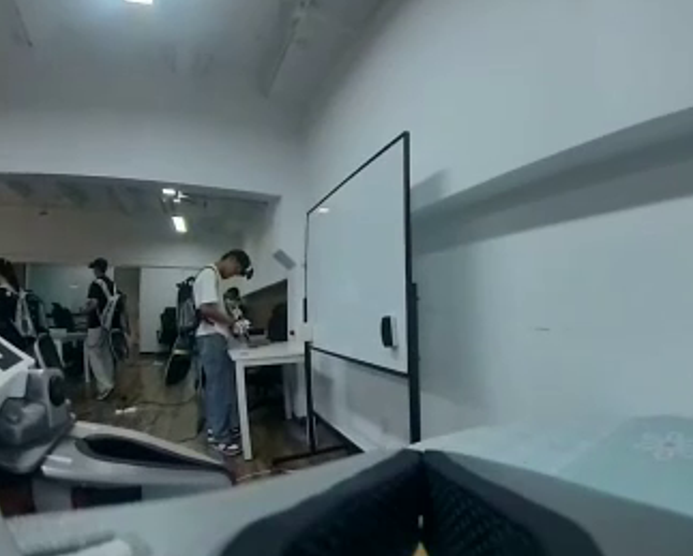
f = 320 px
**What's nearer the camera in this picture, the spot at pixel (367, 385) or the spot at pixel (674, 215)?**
spot at pixel (674, 215)

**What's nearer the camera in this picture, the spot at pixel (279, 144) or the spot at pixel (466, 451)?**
spot at pixel (466, 451)

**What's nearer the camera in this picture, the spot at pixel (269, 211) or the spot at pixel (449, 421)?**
spot at pixel (449, 421)

